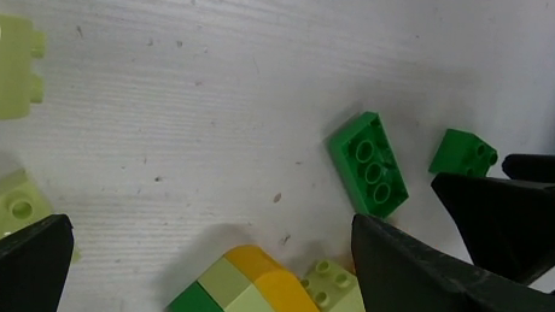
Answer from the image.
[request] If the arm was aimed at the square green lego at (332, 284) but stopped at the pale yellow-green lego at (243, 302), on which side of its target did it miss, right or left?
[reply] left
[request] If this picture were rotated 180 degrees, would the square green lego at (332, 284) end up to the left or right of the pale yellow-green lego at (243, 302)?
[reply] left
